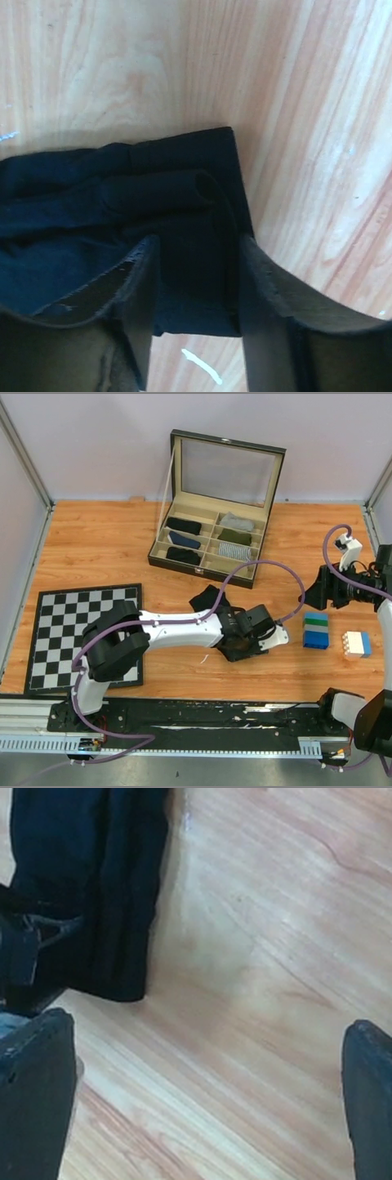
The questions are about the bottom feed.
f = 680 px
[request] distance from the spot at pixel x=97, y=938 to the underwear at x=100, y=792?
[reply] 7.9cm
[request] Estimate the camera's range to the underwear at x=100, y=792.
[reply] 36.4cm
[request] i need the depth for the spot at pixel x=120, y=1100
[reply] 38.5cm
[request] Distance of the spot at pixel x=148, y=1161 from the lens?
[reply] 37.8cm
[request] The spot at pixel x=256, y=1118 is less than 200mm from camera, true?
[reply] no
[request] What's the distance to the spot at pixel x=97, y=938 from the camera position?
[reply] 37.1cm
